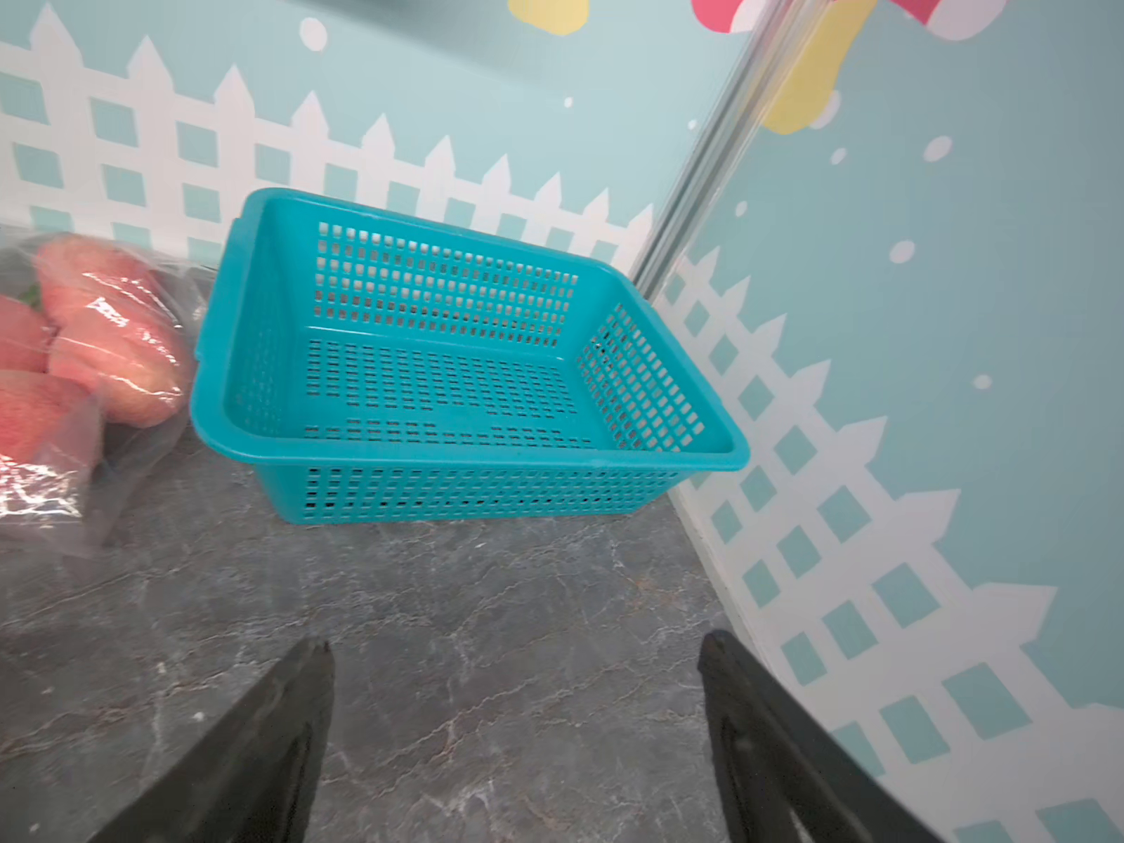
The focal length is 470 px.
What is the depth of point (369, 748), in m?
0.237
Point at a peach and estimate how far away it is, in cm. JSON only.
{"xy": [5, 454], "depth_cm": 21.9}
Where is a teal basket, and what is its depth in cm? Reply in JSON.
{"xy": [436, 370], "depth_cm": 45.7}
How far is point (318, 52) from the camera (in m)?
0.405
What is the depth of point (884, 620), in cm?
33.1
